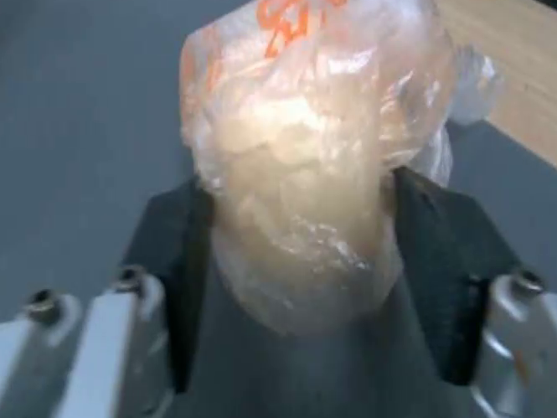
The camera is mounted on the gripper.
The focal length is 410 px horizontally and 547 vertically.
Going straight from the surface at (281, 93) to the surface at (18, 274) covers 4 in.
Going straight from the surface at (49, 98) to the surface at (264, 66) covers 5 in.
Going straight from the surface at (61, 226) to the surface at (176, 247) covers 3 in.
